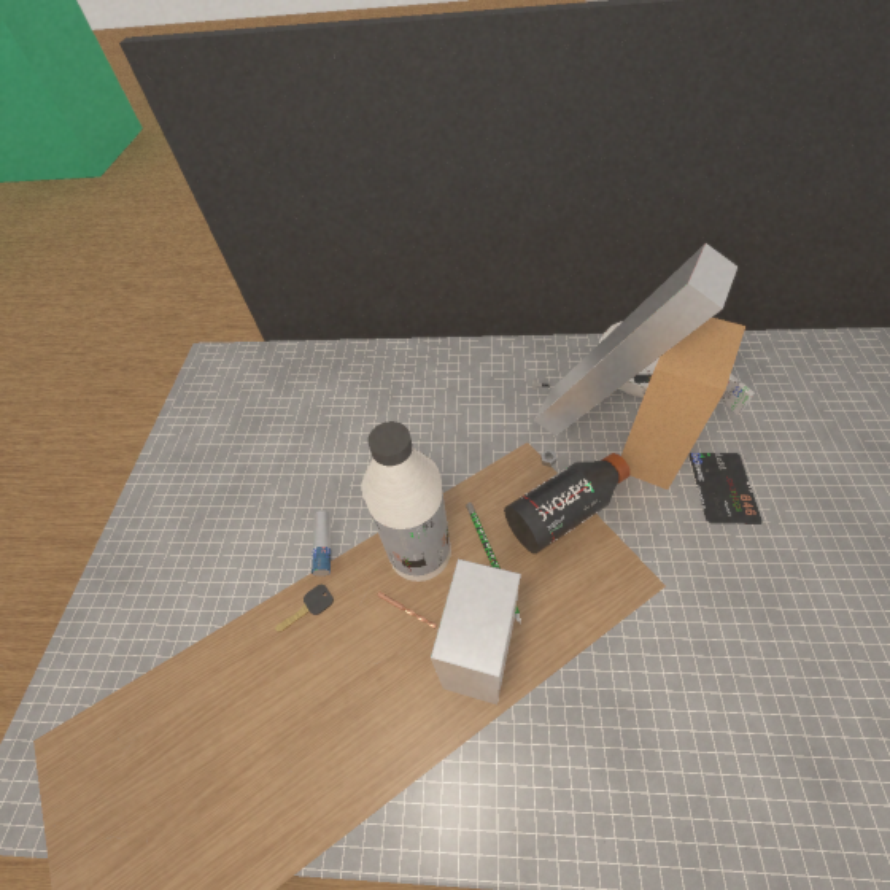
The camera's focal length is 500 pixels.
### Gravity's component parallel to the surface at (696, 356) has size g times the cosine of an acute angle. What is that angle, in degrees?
90

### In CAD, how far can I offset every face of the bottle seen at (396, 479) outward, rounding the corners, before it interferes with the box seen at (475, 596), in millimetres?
41

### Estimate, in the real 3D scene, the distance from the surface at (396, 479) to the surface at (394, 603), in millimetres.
168

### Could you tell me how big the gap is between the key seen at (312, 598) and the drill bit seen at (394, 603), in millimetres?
43

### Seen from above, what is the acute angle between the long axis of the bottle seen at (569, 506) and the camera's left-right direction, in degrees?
33

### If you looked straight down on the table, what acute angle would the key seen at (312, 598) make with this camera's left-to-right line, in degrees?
38

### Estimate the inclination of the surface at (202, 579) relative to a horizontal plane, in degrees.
0

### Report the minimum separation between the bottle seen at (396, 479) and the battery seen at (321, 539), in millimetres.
57

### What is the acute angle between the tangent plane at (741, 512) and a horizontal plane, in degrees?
0

